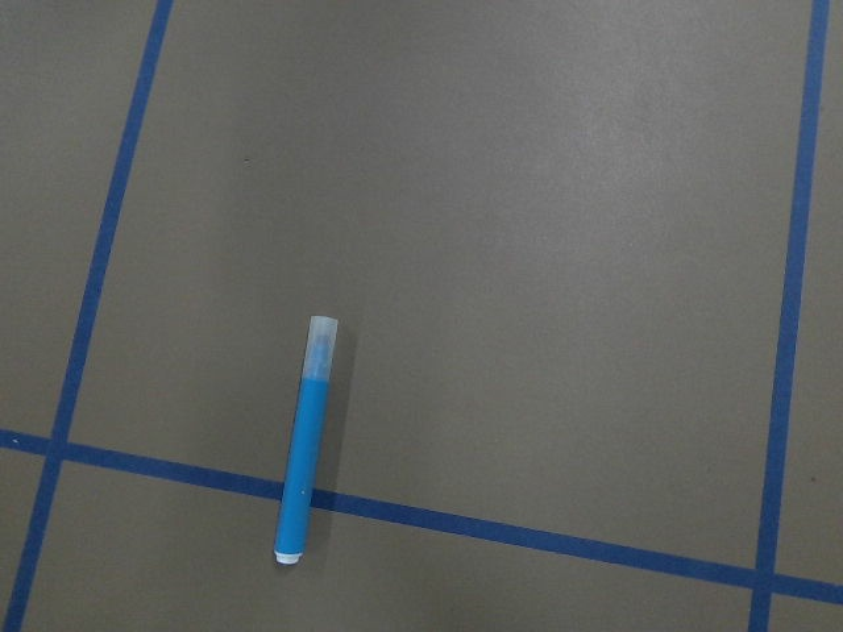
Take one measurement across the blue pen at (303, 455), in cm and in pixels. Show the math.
Real size ≈ 13.4 cm
Endpoints: (286, 565), (325, 317)
Apparent size = √((325 − 286)² + (565 − 317)²) = 251 px
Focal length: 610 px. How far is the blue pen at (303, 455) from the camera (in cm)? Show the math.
Distance from the camera = focal length × real size ÷ apparent size = 610 × 13.4 ÷ 251 = 32.6 cm
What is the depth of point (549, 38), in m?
0.373
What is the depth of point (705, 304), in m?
0.344
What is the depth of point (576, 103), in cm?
36.6
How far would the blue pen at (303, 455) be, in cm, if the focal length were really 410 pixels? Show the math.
Distance from the camera = focal length × real size ÷ apparent size = 410 × 13.4 ÷ 251 = 21.9 cm
